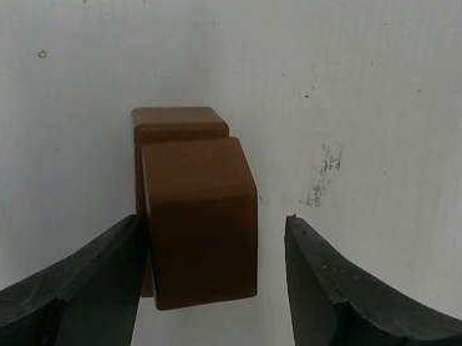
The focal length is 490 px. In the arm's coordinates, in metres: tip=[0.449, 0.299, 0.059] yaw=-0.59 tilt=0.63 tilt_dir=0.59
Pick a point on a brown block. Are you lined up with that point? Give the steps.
Brown block: at (201, 192)
Going straight down, the gripper lands at: (213, 227)
Gap right in the image ≈ -0.007 m
Gap up in the image ≈ 0.017 m
Image right, in the arm's axes = (cos(yaw), sin(yaw)) = (cos(-0.59), sin(-0.59)) = (0.831, -0.556)
Image up, in the arm's axes = (-sin(yaw), cos(yaw)) = (0.556, 0.831)
Move = gap right × image right + gap up × image up = -0.007 × (0.831, -0.556) + 0.017 × (0.556, 0.831) = (0.004, 0.018) m
Target = tip + move = (0.449, 0.299) + (0.004, 0.018) = (0.453, 0.317) m
Distance to move = √(0.004² + 0.018²) = 0.018 m
Lined up (within 0.02 m)? 0.018 < 0.02, so yes
